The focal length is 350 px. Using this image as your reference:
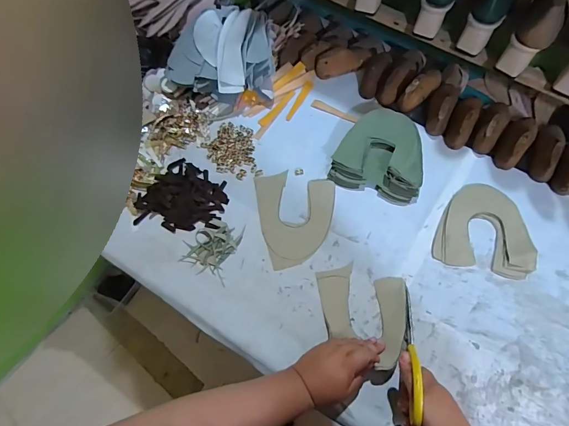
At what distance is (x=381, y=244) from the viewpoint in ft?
2.123

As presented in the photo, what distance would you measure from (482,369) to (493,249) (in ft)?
0.683

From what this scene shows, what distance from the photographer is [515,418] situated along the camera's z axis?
0.515 meters

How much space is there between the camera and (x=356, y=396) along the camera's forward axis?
1.796ft

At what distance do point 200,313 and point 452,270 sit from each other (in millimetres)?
446

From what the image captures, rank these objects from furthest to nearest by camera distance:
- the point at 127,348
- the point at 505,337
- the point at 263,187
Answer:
1. the point at 127,348
2. the point at 263,187
3. the point at 505,337

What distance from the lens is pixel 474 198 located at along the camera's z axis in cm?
66.7

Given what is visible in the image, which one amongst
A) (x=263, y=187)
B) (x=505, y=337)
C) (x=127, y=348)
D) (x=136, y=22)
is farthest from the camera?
(x=127, y=348)

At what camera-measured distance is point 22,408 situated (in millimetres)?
1310

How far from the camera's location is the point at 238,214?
690 millimetres

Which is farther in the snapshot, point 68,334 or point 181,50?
point 68,334

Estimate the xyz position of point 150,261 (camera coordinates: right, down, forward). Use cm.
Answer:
(-24.7, 9.1, 66.1)

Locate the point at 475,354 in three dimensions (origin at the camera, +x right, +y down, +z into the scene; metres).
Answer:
(0.306, 0.227, 0.556)

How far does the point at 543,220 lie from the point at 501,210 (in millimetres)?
77

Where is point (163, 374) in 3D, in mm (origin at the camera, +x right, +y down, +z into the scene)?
(-445, 595, 1312)

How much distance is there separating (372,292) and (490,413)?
0.244 m

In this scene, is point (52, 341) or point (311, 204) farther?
point (52, 341)

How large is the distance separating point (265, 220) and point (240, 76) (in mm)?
316

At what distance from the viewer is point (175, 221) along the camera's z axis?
0.685m

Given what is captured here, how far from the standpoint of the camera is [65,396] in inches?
52.85

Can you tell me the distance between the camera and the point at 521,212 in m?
0.652

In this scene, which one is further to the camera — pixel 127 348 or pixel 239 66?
pixel 127 348

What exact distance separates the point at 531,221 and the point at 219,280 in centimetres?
58.3
